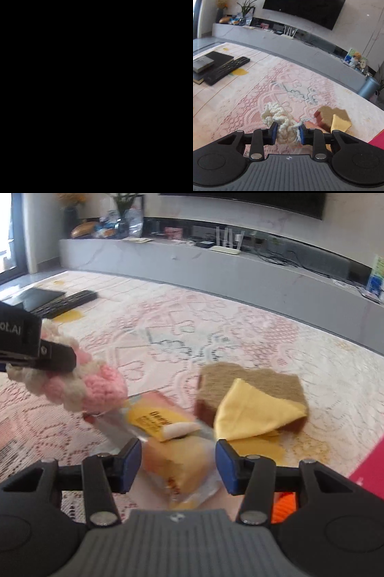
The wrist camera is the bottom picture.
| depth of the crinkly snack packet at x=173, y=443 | 19 centimeters |
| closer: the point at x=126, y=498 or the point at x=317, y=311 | the point at x=126, y=498 |
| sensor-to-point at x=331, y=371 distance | 36 centimeters |
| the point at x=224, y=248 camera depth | 161 centimeters |
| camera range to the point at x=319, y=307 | 145 centimeters |
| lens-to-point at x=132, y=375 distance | 31 centimeters |
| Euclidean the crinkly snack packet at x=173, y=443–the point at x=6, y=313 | 14 centimeters |
